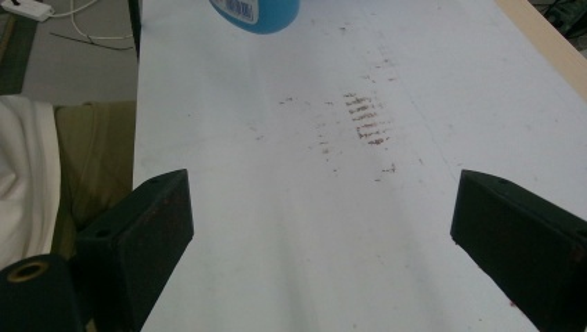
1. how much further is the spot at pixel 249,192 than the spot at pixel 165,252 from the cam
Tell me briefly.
About 19.6 centimeters.
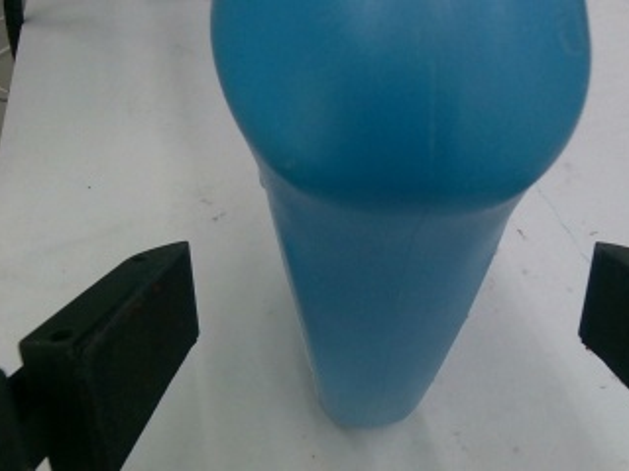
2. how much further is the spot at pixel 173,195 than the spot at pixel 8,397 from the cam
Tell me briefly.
About 19.1 centimeters.
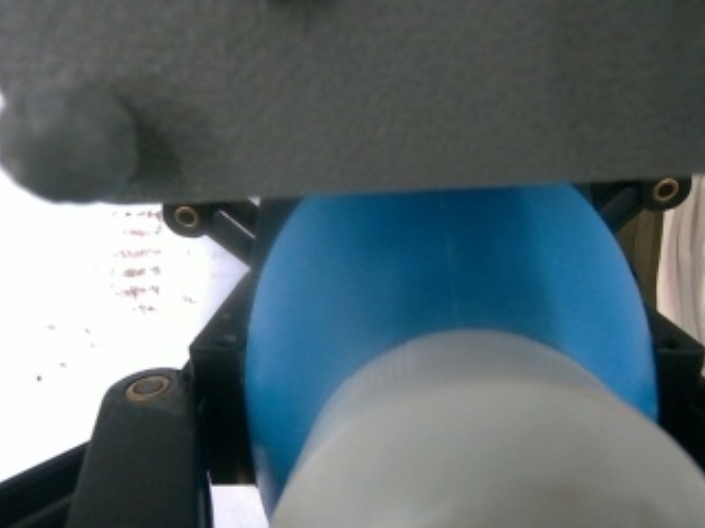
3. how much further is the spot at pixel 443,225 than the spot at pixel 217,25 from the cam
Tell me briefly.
About 3.3 centimeters.
